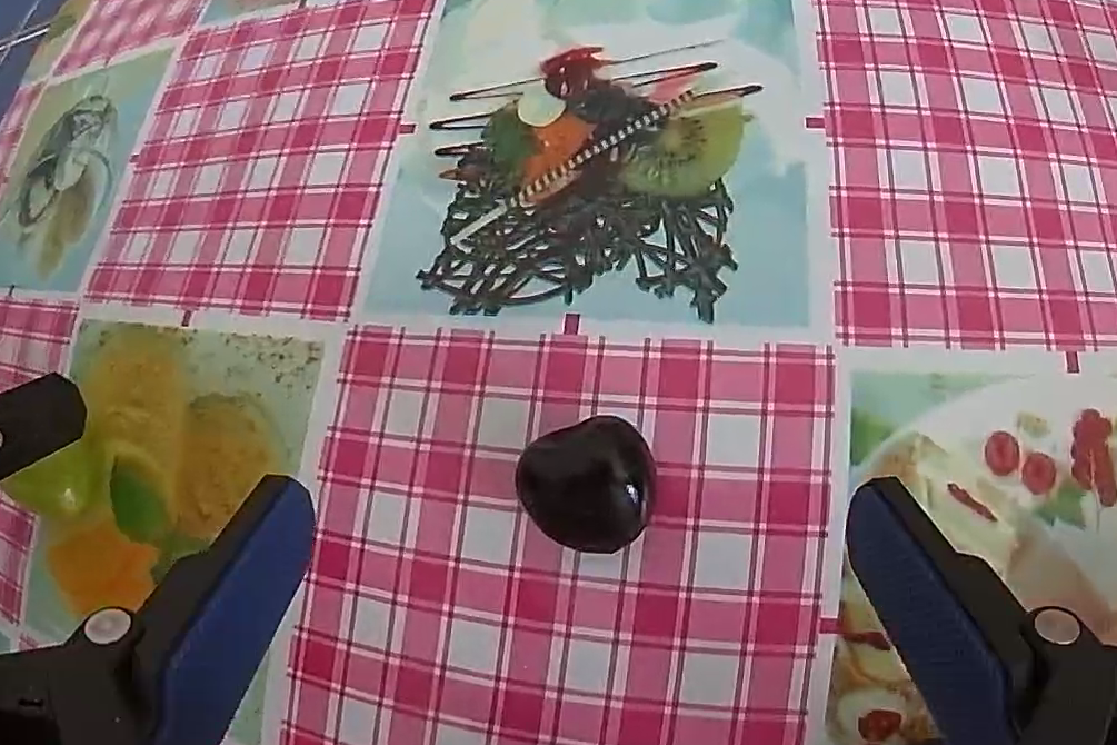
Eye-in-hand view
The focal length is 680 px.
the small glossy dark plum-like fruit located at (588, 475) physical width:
3 centimetres
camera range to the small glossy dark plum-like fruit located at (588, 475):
13 centimetres
